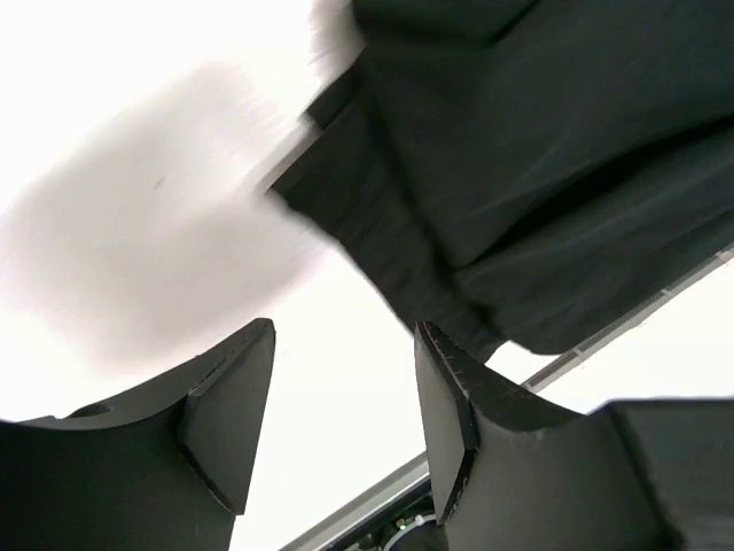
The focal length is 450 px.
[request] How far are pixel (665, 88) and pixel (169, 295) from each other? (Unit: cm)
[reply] 21.7 cm
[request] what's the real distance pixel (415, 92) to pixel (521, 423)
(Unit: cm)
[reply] 11.7 cm
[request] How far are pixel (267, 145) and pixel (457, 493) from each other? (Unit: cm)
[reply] 12.9 cm
